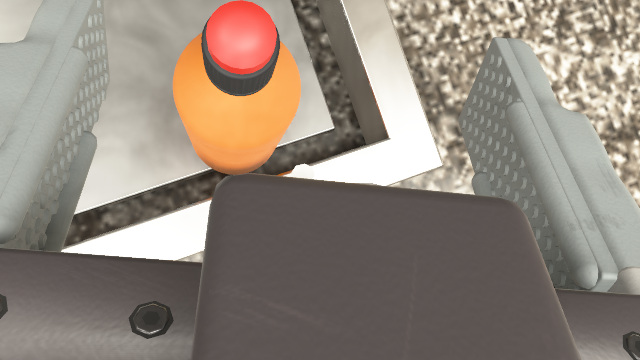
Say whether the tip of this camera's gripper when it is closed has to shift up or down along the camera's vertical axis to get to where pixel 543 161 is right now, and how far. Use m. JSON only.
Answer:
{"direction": "down", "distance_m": 0.028}

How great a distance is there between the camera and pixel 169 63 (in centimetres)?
41.7

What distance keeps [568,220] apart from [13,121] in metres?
0.098

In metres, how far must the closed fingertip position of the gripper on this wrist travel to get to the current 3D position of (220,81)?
0.074

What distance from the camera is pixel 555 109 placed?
0.131 m

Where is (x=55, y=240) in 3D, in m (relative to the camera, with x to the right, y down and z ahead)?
(-0.050, 0.011, 0.113)

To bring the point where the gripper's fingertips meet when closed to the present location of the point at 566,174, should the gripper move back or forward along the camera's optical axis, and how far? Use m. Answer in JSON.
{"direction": "back", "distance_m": 0.038}

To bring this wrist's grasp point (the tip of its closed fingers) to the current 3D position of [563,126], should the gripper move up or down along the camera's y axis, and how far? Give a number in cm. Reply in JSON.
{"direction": "down", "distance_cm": 2.0}

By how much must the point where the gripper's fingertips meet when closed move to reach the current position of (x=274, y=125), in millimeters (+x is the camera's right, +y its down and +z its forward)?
(-15, 7, 116)

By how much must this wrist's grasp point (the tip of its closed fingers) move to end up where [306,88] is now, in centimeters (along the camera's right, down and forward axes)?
(-0.4, -3.4, 27.5)

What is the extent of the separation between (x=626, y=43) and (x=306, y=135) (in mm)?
277

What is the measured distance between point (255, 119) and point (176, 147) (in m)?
0.169

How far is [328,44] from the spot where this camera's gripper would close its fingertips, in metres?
0.304

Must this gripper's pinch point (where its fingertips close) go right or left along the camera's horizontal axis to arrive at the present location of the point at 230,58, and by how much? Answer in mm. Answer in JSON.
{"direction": "left", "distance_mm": 25}

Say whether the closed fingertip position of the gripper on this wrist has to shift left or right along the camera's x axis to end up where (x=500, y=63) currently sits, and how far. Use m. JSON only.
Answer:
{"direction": "right", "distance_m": 0.049}

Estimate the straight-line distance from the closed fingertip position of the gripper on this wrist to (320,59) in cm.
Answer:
30.0

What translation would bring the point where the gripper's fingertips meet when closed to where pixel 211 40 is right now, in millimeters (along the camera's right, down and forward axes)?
(-31, -16, 48)

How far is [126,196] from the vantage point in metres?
0.406

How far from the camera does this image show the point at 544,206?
0.375 feet

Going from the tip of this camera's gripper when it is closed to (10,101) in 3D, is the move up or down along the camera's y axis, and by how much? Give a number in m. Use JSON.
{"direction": "down", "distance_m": 0.018}
